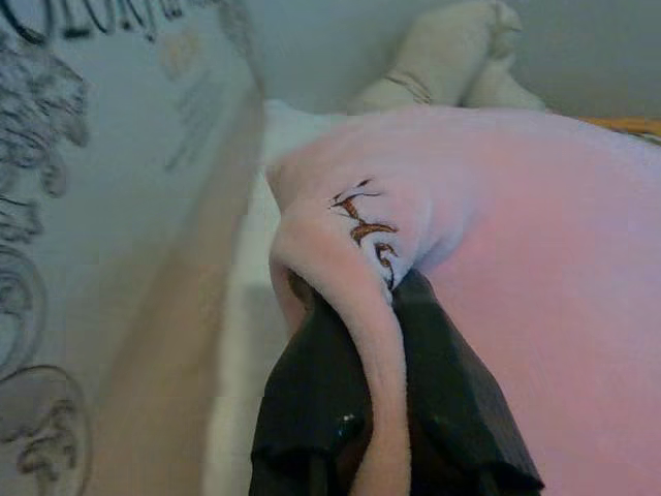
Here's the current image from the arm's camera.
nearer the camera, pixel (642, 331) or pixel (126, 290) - pixel (642, 331)
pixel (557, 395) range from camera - 88 millimeters
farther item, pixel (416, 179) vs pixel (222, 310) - pixel (222, 310)
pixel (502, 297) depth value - 106 millimeters
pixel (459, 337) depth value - 70 millimeters
